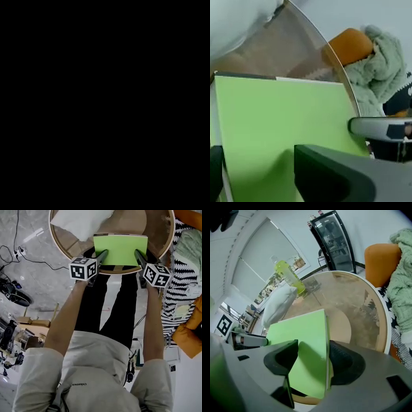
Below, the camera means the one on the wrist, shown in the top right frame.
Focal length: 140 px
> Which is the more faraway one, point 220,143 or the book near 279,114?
The book near 279,114
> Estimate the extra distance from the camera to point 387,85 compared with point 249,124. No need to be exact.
61 centimeters
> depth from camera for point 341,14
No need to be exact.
112 centimeters
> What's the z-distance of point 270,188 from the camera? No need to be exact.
10 centimeters
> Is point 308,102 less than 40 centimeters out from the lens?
Yes
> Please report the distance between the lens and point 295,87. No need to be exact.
14 centimeters
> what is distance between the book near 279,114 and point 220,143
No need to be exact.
5 centimeters
